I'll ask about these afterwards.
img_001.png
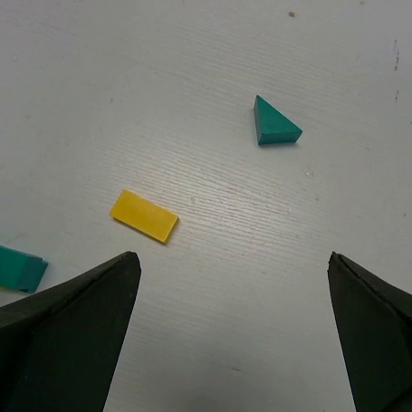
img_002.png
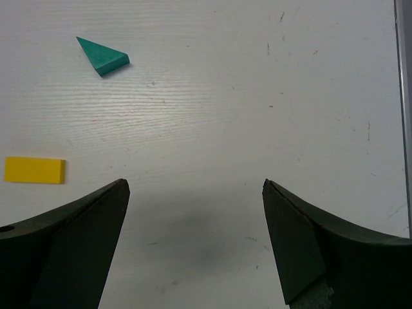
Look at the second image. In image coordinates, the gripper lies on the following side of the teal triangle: right.
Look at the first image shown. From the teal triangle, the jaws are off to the left as seen in the photo.
